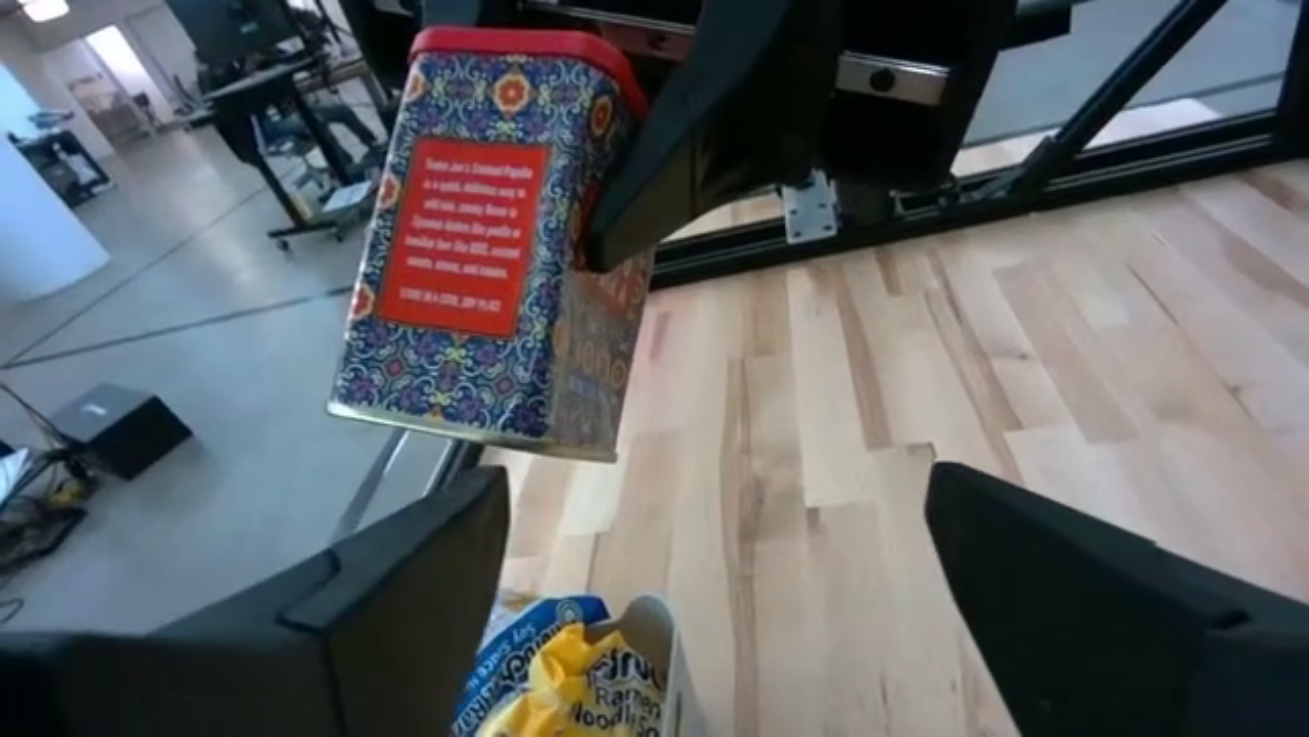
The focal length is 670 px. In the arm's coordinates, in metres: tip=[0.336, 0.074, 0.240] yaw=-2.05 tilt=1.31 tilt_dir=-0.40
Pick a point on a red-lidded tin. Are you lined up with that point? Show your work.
Red-lidded tin: at (493, 246)
Where the gripper would land, going straight down: below the image
Gap right in the image ≈ -0.031 m
Gap up in the image ≈ 0.035 m
Image right, in the arm's axes = (cos(yaw), sin(yaw)) = (cos(-2.05), sin(-2.05)) = (-0.461, -0.887)
Image up, in the arm's axes = (-sin(yaw), cos(yaw)) = (0.887, -0.461)
Move = gap right · image right + gap up · image up = -0.031 · (-0.461, -0.887) + 0.035 · (0.887, -0.461) = (0.045, 0.011) m
Goal = tip + move = (0.336, 0.074) + (0.045, 0.011) = (0.381, 0.085) m
Length of the move = √(0.045² + 0.011²) = 0.046 m
Lined up (within 0.02 m)? 0.046 ≥ 0.02, so no
